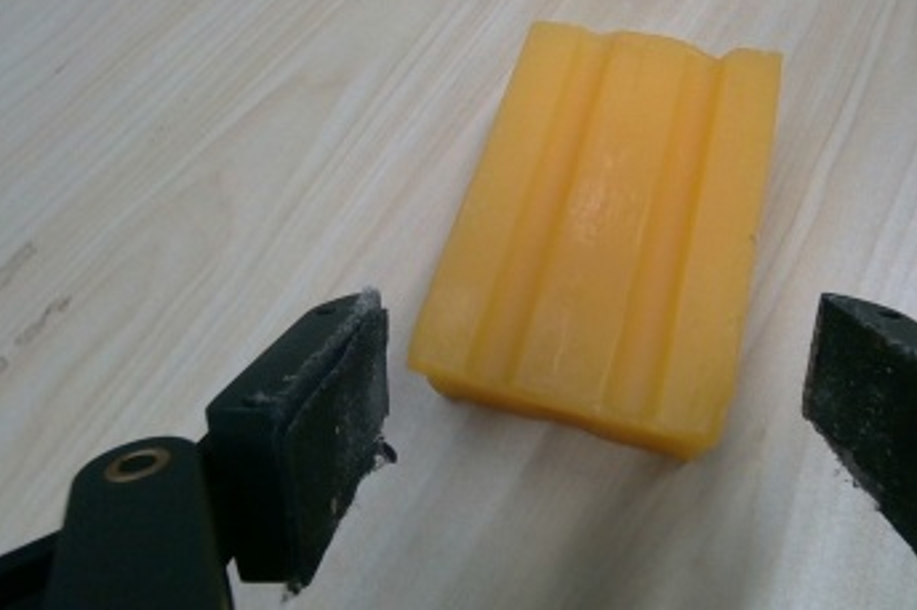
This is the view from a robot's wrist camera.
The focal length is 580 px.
the yellow-orange ridged block at (601, 230) breadth (inches) = 2.7
